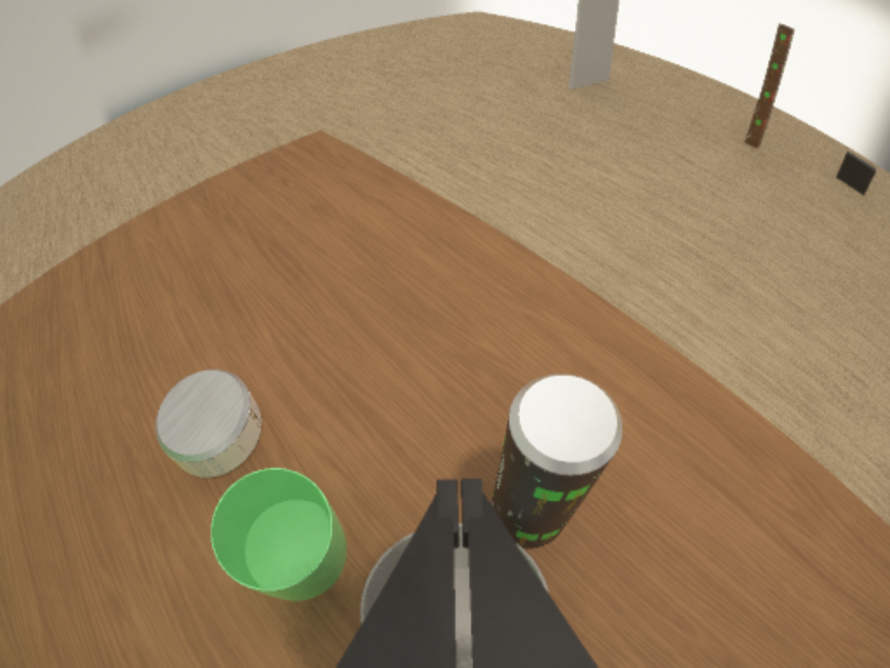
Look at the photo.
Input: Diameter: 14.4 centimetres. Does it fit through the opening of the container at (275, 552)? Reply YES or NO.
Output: NO.
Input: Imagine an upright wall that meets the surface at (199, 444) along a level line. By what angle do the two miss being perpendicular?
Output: 1 degree.
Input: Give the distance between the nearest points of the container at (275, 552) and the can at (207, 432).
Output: 4.2 centimetres.
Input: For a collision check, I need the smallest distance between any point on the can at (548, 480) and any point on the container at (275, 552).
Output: 9.7 centimetres.
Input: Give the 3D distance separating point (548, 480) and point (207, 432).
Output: 24.6 centimetres.
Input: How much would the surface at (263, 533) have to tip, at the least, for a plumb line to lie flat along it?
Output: 90 degrees.
